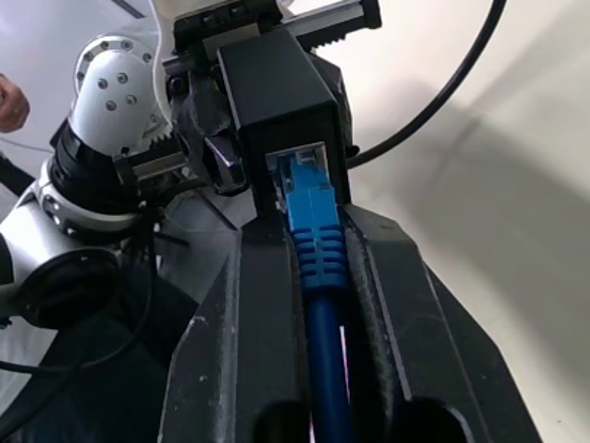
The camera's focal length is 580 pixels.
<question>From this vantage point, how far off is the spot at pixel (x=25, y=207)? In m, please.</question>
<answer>0.341 meters</answer>
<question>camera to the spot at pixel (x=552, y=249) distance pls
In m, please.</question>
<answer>0.236 meters</answer>
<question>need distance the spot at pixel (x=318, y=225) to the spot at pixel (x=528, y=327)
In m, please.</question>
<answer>0.168 meters</answer>
